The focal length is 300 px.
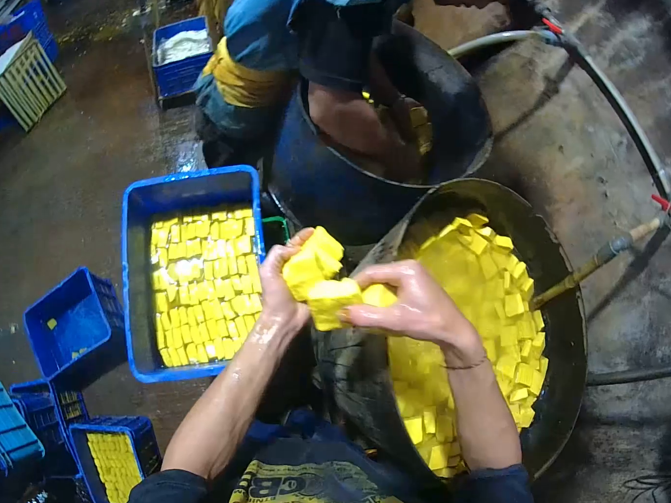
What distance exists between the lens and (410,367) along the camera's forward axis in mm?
508

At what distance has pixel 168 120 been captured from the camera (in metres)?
1.431

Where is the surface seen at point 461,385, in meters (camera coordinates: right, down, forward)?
(0.136, 0.141, 0.279)

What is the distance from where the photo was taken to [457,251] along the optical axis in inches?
24.46

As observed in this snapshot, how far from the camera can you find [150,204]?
0.679m

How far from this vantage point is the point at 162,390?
3.682 ft

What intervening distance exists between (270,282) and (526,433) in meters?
0.717

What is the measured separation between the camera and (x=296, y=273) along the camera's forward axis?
361mm

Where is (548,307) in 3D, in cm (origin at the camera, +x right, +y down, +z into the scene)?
(53.9, 13.2, 61.4)

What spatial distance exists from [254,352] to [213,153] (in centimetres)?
64.8

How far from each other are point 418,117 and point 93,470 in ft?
6.107

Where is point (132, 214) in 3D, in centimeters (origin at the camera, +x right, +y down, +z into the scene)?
(-51.5, -10.3, 63.7)

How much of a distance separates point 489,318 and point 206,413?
589mm

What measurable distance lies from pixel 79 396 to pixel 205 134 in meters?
1.351

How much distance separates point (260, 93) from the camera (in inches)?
23.12

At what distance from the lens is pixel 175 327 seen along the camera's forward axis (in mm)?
697

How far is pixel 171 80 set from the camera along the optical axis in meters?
1.343
